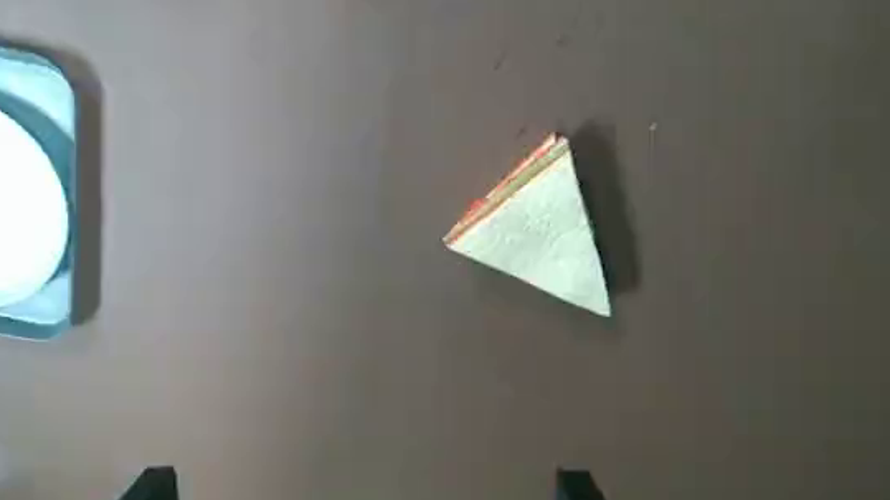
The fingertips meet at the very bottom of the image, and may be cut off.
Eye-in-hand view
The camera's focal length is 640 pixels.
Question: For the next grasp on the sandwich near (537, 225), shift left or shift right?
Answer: right

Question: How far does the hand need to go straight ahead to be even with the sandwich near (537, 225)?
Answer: 0.340 m

